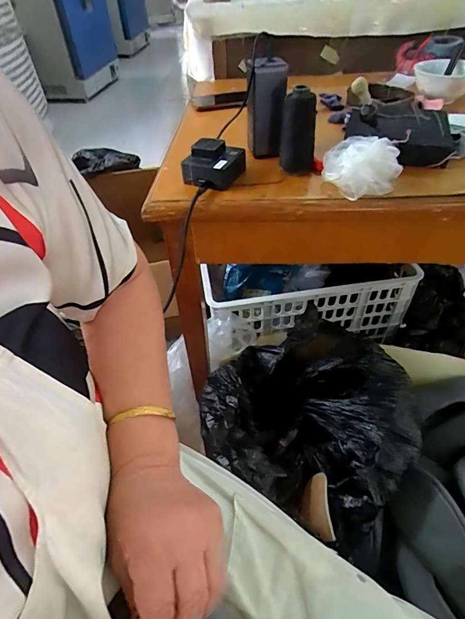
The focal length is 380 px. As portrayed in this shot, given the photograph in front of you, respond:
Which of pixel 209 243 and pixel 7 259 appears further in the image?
pixel 209 243

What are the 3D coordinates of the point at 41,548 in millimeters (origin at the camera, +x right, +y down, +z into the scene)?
(-105, 132, 212)

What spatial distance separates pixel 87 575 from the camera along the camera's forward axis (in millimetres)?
229

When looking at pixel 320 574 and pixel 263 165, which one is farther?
pixel 263 165

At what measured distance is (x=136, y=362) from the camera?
34.6 centimetres

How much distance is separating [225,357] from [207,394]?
207mm

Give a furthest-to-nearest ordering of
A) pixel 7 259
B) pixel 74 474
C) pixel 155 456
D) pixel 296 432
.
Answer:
pixel 296 432
pixel 155 456
pixel 74 474
pixel 7 259

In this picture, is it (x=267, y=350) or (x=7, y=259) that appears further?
(x=267, y=350)

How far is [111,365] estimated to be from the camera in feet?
1.12

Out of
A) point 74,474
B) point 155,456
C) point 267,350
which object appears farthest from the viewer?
point 267,350

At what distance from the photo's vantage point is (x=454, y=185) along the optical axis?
51.3 cm

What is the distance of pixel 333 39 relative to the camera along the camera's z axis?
37.44 inches

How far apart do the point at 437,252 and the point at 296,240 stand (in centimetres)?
21.2

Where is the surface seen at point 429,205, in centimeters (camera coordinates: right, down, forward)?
(26.5, -14.1, 51.1)

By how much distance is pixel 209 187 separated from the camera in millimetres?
549

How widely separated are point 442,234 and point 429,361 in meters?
0.35

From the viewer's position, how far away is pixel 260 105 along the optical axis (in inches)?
22.40

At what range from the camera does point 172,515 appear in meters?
0.27

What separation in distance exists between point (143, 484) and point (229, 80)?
102.4cm

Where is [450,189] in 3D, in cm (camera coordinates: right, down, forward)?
(29.1, -16.1, 50.9)

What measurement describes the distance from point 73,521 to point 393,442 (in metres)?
0.51

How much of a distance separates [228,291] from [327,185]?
420 millimetres

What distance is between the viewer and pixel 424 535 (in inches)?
23.08
